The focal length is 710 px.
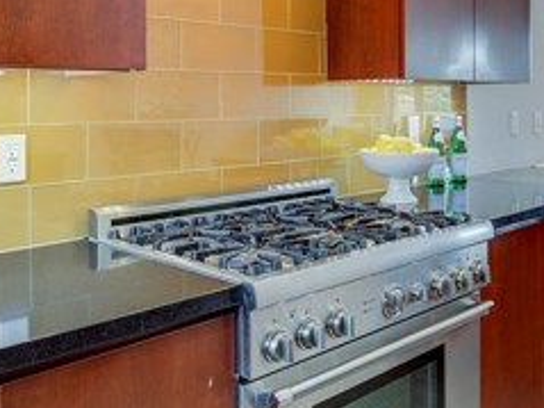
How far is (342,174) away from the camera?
8.19ft

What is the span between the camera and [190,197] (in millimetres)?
2010

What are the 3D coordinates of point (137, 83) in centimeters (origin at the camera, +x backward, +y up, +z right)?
(-190, 32, -35)

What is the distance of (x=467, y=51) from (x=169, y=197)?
44.7 inches

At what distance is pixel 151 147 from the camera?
1.95 metres

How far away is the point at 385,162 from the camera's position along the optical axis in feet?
7.40

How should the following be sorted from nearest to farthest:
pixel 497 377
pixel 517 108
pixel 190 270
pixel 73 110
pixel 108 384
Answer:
pixel 108 384, pixel 190 270, pixel 73 110, pixel 497 377, pixel 517 108

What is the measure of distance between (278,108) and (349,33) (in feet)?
1.12

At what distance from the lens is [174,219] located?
193 cm

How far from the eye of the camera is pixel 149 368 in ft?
4.20

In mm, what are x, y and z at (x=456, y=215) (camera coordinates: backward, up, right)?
(-2007, -28, 528)

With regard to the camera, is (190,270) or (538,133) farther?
(538,133)

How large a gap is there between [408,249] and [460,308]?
1.08ft

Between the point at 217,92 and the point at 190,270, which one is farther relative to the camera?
the point at 217,92

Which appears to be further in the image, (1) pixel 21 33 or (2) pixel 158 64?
(2) pixel 158 64

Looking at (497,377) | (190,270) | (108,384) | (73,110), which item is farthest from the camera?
(497,377)

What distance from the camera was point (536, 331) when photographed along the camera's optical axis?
2290 millimetres

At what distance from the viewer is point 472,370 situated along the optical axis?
6.51ft

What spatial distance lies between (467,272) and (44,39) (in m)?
1.19

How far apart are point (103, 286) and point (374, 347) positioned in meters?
0.62

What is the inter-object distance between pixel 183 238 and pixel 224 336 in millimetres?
436

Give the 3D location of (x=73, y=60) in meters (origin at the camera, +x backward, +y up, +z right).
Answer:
(-1.38, 0.28, -0.38)

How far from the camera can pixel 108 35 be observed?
1419 mm
